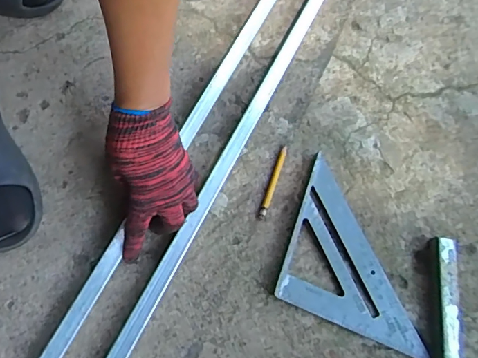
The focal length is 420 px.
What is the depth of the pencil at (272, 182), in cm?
52.0
